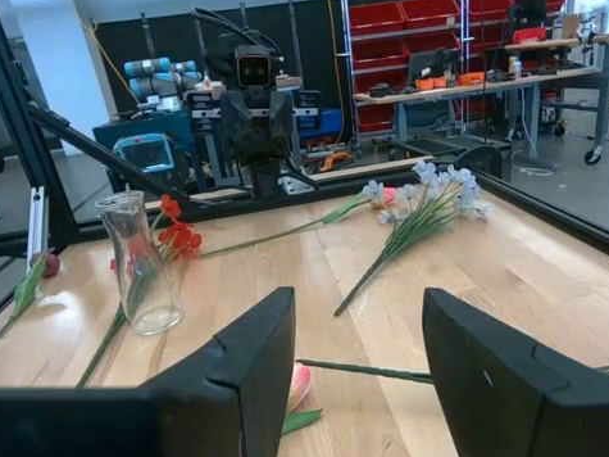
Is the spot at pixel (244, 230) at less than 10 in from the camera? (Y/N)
N.

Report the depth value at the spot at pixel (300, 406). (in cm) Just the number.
31.9

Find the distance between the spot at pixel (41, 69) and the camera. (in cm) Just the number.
482.4

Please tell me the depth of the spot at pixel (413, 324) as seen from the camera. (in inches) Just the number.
15.4

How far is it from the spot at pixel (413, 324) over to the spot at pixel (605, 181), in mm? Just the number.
3353

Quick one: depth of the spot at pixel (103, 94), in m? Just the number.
4.872

